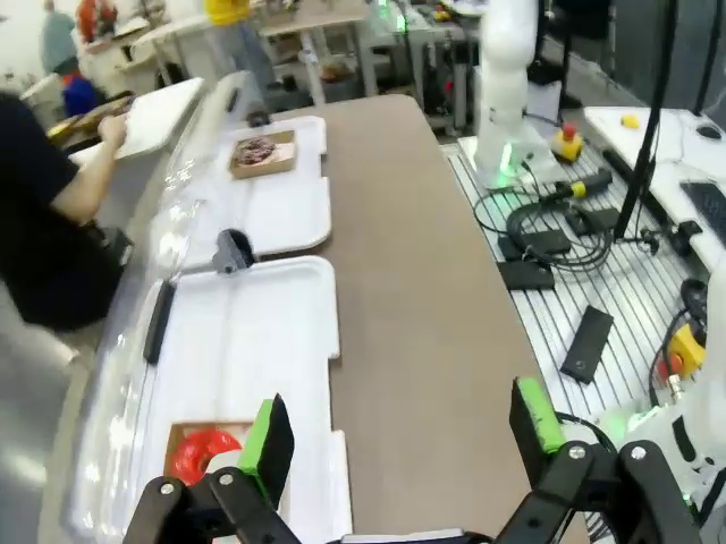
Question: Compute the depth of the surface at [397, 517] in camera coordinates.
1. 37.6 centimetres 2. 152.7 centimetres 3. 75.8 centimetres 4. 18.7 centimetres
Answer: 1

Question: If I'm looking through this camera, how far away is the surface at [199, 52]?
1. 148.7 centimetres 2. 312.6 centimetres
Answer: 2

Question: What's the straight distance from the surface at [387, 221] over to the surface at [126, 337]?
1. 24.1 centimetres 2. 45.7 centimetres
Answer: 2

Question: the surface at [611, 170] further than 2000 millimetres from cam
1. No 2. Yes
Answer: 1

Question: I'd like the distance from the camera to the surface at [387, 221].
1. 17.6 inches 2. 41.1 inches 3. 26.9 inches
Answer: 3

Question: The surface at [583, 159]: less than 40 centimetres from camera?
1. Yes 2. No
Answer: 2

